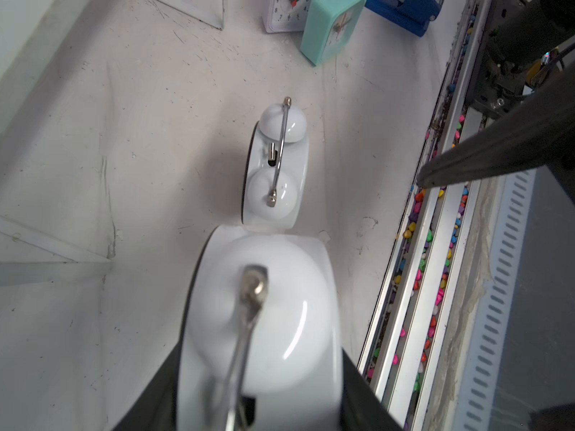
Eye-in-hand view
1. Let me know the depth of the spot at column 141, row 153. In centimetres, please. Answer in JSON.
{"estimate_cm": 23.8}
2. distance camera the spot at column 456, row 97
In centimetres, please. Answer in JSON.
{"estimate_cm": 35.1}
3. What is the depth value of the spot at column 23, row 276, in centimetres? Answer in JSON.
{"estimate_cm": 19.6}
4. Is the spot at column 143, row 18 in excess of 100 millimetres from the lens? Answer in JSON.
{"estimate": true}
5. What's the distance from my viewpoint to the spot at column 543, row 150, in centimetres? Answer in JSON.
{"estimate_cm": 12.5}
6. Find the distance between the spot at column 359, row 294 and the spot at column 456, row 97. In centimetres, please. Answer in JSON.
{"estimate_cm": 28.4}
